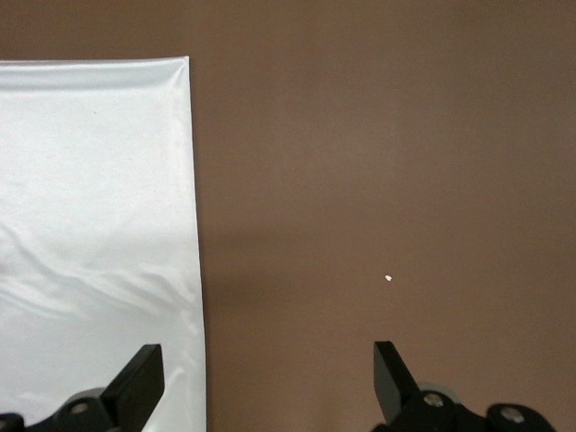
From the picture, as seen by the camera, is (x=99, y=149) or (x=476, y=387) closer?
(x=99, y=149)

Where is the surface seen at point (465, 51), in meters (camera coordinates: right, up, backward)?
(0.276, 0.256, -0.550)

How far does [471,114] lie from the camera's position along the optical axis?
1.828 ft

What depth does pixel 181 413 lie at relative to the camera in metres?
0.588

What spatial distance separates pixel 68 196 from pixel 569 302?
830 mm

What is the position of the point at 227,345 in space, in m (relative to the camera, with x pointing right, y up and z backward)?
(-0.099, -0.211, -0.584)

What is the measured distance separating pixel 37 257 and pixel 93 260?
8.8 cm

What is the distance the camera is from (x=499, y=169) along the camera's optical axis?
56.4 centimetres

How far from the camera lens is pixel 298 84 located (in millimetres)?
552

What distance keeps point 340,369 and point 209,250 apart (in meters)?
0.290

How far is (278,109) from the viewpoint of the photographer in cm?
55.5

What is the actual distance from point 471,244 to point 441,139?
176mm

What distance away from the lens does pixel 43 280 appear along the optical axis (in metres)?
0.571

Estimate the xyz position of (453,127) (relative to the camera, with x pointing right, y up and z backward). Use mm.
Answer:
(261, 139, -559)

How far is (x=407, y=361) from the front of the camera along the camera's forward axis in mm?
589

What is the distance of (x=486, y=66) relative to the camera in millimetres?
551

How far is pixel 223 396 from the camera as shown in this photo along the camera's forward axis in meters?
0.591

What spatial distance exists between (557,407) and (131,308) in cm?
73.0

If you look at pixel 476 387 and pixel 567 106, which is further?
pixel 476 387

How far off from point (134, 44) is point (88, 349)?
19.19 inches
